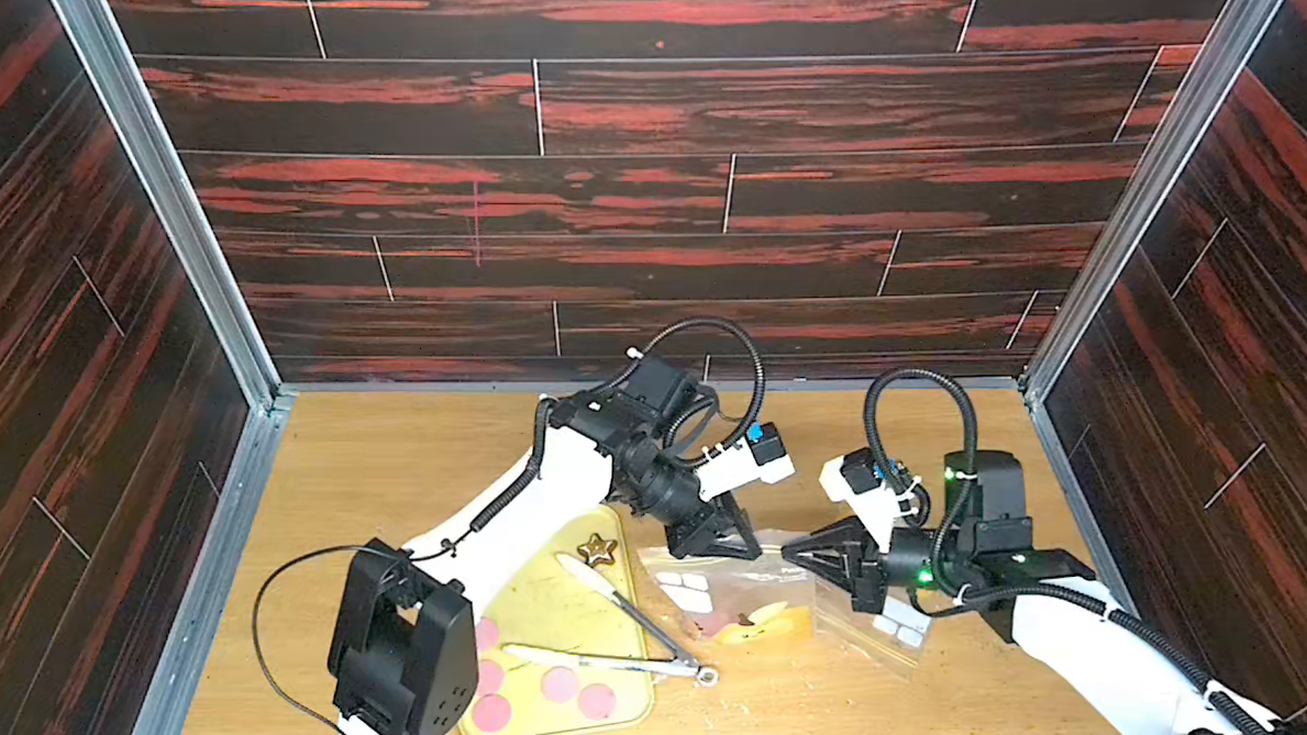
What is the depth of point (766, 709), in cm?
90.3
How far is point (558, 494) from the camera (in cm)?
60.6
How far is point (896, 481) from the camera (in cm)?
70.9
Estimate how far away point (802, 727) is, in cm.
89.9
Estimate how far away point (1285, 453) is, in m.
0.789
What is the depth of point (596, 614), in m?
0.976
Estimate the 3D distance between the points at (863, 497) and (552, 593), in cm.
42.8
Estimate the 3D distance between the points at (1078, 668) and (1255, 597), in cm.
43.6
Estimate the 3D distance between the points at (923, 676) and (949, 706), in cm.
4.1
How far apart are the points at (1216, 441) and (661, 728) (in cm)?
68.9
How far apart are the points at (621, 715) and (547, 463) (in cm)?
40.2
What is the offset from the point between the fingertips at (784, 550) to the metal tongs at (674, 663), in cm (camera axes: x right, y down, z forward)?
-10.4, 13.7, 9.4
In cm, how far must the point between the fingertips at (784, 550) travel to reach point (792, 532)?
3.0
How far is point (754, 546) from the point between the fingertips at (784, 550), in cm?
3.5
